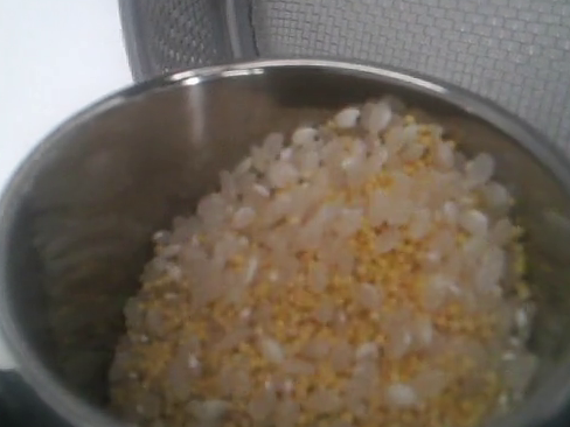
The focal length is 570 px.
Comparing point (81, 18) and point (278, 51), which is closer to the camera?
point (278, 51)

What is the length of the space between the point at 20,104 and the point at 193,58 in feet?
0.501

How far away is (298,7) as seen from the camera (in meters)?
0.180

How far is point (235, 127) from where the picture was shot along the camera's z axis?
11.3 centimetres

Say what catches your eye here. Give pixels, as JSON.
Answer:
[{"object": "small steel cup", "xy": [61, 257]}, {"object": "grains", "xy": [343, 301]}]

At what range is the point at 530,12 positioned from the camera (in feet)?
0.462

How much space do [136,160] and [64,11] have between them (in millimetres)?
180

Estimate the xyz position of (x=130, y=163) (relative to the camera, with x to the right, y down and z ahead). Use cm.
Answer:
(-2.9, -0.9, 10.6)

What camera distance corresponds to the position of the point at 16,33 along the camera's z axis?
0.903 ft

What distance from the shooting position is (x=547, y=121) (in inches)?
5.70

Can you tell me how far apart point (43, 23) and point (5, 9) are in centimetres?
3.1

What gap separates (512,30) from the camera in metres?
0.145

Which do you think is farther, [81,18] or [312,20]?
[81,18]

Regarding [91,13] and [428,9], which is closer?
[428,9]

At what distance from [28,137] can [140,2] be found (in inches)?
6.14

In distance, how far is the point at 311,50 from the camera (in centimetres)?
18.0

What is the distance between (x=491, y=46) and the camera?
0.487ft

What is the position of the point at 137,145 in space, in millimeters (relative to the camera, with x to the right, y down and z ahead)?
(-27, -13, 105)
